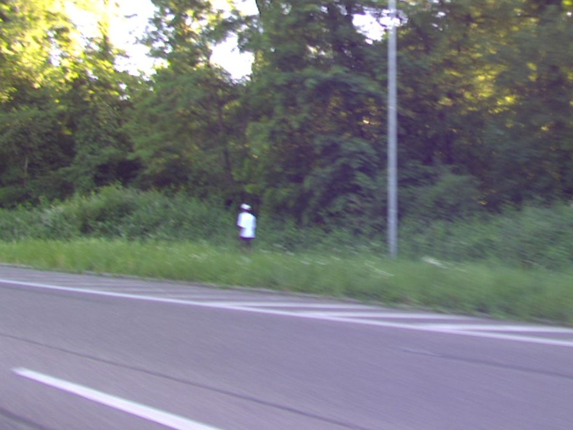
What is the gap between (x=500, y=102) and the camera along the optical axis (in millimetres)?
24468

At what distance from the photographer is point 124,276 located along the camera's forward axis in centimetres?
1644

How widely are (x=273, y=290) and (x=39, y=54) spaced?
96.3ft

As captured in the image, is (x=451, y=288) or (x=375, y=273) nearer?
(x=451, y=288)

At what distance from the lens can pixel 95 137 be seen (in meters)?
37.3

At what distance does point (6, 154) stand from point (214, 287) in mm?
36066

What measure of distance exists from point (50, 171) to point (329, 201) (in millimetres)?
20948

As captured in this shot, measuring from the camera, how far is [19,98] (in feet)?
138

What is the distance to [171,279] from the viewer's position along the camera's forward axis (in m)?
15.6

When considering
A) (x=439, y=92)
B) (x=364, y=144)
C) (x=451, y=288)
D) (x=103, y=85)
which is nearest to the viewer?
(x=451, y=288)

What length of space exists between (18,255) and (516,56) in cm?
1722

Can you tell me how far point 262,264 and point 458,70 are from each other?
539 inches

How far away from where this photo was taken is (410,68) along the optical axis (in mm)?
21731

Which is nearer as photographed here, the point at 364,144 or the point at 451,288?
the point at 451,288

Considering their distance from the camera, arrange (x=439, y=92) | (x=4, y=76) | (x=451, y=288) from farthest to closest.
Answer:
1. (x=4, y=76)
2. (x=439, y=92)
3. (x=451, y=288)

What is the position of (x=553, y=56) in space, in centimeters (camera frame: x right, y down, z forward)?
(840, -487, 1916)

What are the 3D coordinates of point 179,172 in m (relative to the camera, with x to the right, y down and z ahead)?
(-5.74, -2.31, 36.28)

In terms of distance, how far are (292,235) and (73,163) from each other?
20.1m

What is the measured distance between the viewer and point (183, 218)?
83.3 feet

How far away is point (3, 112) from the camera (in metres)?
40.8

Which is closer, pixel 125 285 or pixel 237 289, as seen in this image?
pixel 237 289

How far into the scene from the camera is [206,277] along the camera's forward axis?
588 inches

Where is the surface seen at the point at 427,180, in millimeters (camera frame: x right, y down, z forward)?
(4597, -1087, 20468)
